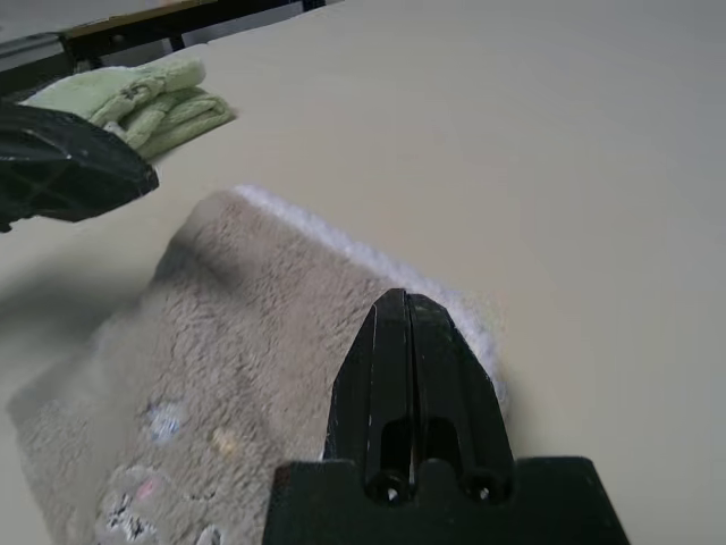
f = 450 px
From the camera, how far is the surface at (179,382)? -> 7 in
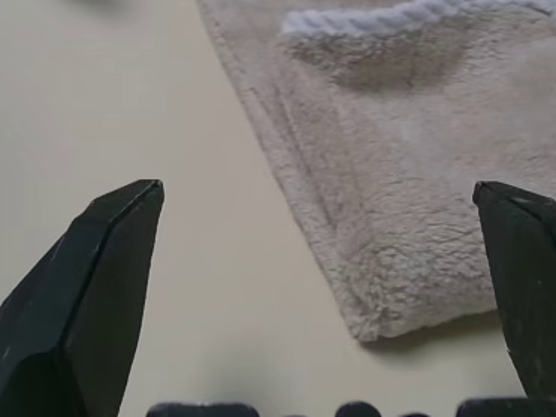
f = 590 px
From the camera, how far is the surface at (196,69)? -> 10 in
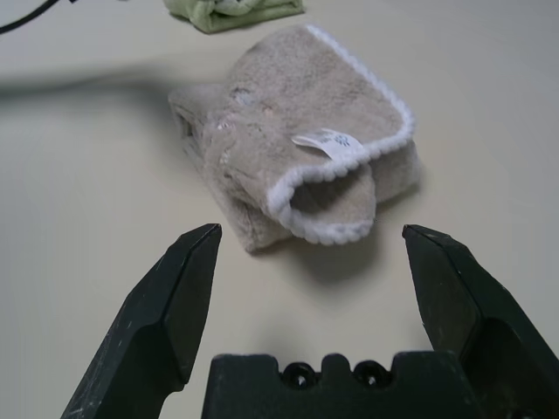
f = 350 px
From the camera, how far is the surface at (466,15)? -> 21 in
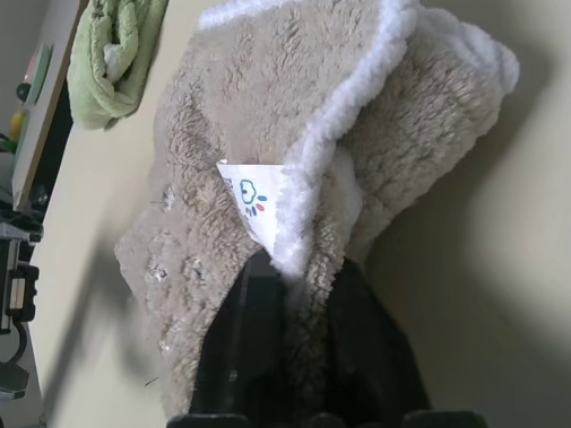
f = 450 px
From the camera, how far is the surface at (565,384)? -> 4 in
